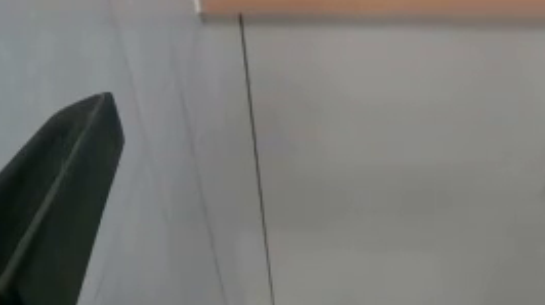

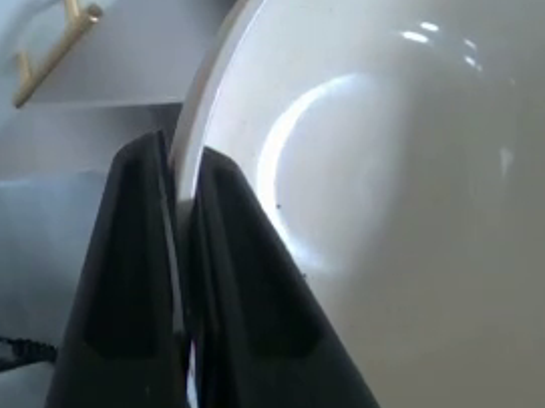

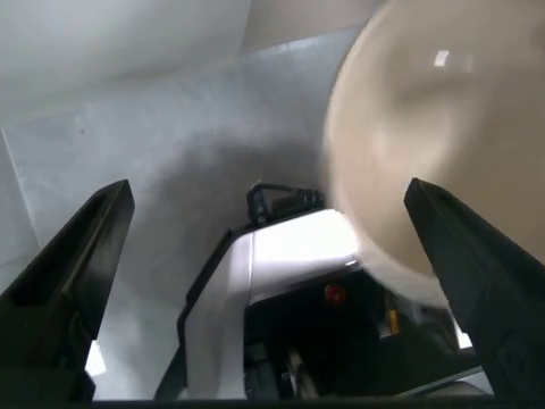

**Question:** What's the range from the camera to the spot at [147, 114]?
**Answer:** 65.9 centimetres

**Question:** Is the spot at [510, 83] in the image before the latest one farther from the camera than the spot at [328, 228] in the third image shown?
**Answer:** No

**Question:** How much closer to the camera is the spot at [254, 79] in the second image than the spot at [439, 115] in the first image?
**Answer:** 51.6 centimetres

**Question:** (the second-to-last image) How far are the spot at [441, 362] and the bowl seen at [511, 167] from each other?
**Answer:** 5.2 centimetres

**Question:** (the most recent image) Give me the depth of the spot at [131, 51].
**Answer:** 37.0 centimetres

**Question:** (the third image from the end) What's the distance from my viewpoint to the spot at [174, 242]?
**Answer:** 52.4 centimetres

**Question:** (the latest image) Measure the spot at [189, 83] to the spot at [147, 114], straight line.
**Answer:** 9.3 centimetres

